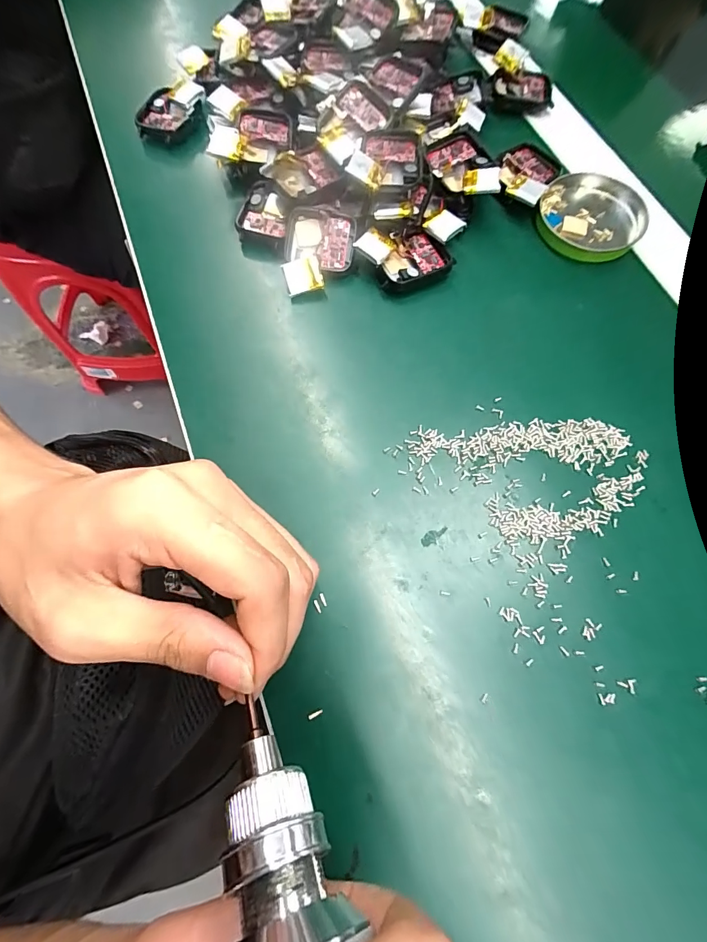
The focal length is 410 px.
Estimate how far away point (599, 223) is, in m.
0.258
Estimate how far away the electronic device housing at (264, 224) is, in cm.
26.0
